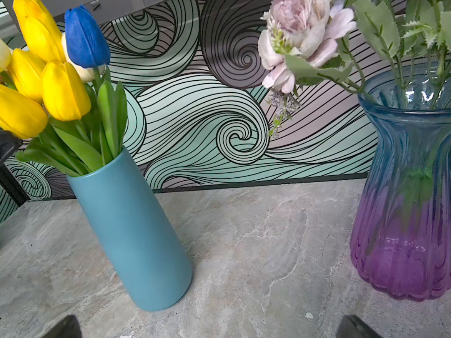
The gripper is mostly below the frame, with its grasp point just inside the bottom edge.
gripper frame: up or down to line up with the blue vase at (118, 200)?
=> down
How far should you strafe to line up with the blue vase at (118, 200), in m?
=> left 0.094 meters
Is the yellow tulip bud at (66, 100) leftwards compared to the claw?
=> yes
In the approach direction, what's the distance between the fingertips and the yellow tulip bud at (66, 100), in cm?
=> 15.3 centimeters
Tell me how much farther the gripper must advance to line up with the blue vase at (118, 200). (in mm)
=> 172 millimeters
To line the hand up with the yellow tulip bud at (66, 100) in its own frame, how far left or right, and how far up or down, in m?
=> left 0.115 meters, up 0.051 meters
